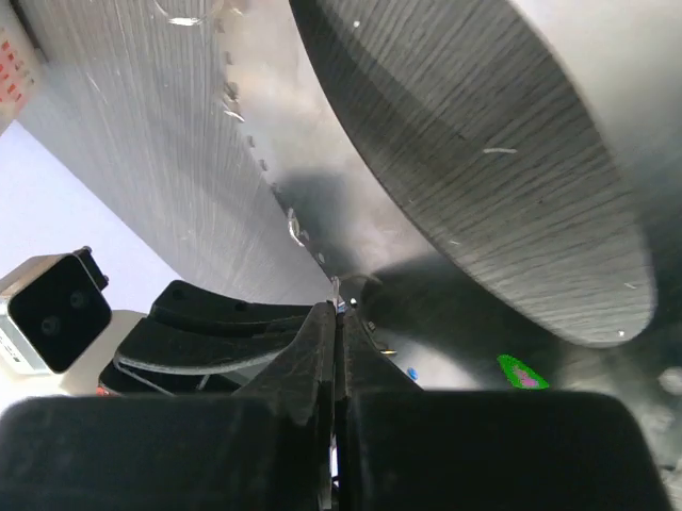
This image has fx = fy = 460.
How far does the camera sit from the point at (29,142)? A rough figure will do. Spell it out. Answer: thirty inches
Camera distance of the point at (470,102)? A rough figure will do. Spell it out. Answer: five inches
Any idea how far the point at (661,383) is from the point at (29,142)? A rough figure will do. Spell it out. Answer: thirty-six inches
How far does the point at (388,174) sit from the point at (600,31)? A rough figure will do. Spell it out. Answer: three inches
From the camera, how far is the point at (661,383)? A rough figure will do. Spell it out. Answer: six inches
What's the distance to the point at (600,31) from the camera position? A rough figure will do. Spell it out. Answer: three inches
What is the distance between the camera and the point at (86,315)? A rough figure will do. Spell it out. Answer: eight inches
